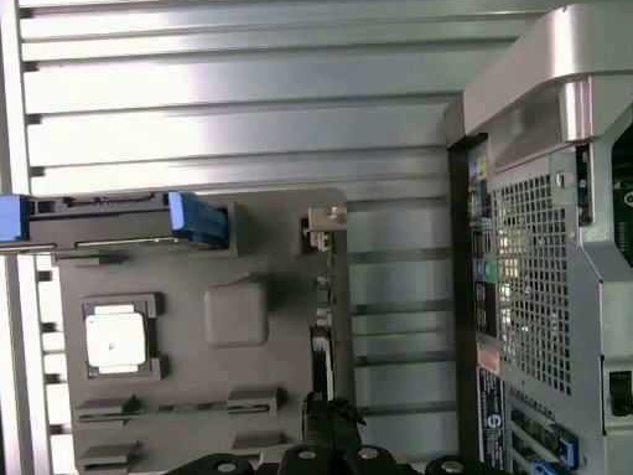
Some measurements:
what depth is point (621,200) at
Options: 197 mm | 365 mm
365 mm
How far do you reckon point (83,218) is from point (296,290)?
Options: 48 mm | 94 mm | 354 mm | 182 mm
182 mm
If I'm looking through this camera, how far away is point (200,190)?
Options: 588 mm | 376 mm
376 mm
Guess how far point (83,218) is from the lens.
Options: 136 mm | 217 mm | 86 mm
217 mm
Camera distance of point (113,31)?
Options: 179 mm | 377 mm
377 mm
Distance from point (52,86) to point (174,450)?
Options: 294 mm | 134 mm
294 mm
